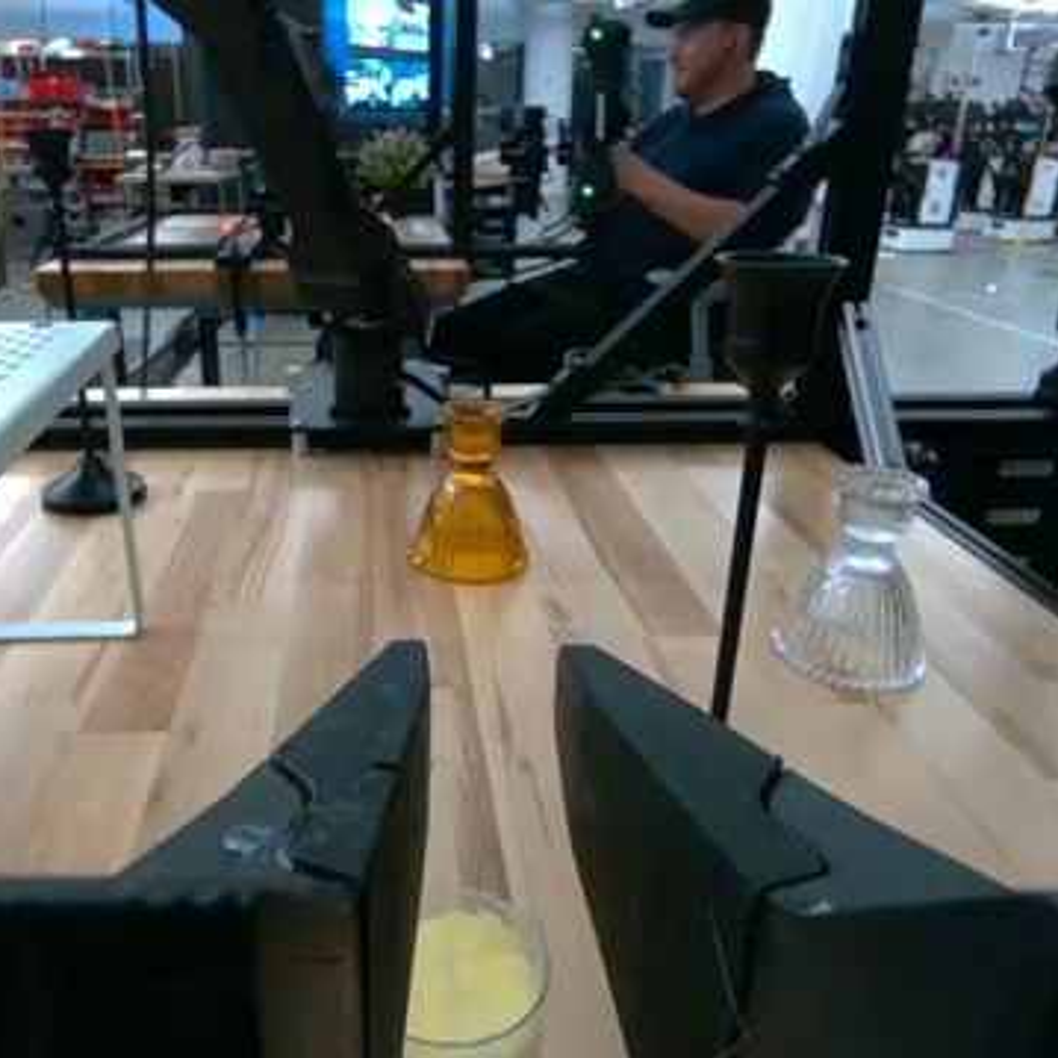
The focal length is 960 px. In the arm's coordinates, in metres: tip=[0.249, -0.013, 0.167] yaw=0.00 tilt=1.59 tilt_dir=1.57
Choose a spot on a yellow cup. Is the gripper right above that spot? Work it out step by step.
Yellow cup: at (467, 988)
Where the gripper would land: below the picture
Offset right in the picture ≈ 0.003 m
Offset up in the picture ≈ 0.093 m
Picture right, in the arm's axes = (cos(yaw), sin(yaw)) = (cos(0.00), sin(0.00)) = (1.000, 0.000)
Picture up, in the arm's axes = (-sin(yaw), cos(yaw)) = (0.000, 1.000)
Move = offset right * picture right + offset up * picture up = 0.003 * (1.000, 0.000) + 0.093 * (0.000, 1.000) = (0.003, 0.093) m
Goal = tip + move = (0.249, -0.013) + (0.003, 0.093) = (0.252, 0.080) m
Distance to move = sqrt(0.003^2 + 0.093^2) = 0.093 m
Lined up (within 0.02 m)? 0.093 >= 0.02, so no
